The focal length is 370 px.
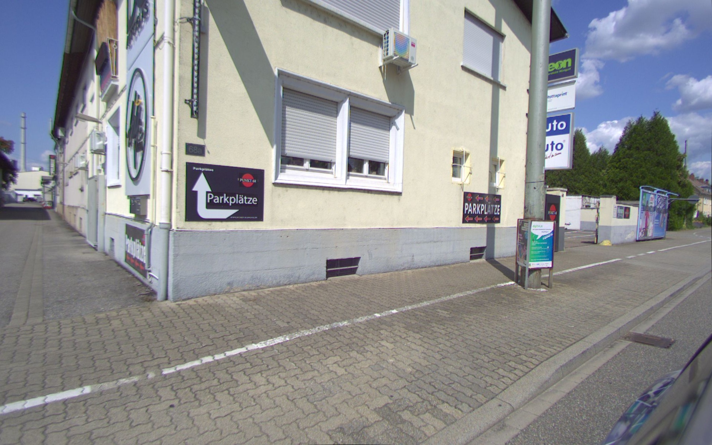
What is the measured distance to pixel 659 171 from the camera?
139 ft

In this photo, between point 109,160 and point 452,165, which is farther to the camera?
point 109,160

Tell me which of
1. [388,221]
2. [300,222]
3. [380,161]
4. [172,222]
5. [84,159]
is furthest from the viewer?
[84,159]

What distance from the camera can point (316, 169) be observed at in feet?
22.6

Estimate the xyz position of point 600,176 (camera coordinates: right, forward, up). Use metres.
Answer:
(39.11, 57.65, 6.28)

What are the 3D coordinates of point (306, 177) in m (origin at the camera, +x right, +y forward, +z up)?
(-0.80, 6.54, 0.69)

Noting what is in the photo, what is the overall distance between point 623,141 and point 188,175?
56.0m

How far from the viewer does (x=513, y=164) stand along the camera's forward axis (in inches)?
441

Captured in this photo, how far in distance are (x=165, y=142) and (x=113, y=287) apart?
8.52 ft

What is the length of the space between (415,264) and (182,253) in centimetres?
503

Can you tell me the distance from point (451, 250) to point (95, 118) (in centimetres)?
1165

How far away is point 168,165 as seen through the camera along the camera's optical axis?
5136mm

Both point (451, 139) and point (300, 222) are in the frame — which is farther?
point (451, 139)

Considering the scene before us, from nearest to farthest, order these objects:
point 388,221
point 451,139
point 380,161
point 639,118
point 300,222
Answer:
1. point 300,222
2. point 388,221
3. point 380,161
4. point 451,139
5. point 639,118

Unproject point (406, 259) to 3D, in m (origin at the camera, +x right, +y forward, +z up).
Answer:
(1.21, 8.15, -0.89)

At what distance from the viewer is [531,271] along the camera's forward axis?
696 cm

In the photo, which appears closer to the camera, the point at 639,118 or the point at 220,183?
the point at 220,183

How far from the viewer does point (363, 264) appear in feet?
24.1

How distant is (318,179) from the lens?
21.9 feet

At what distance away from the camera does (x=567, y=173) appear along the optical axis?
60.7 meters

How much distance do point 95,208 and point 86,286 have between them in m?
5.65

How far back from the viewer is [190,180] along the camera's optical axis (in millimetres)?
5191

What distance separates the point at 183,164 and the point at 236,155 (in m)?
0.79
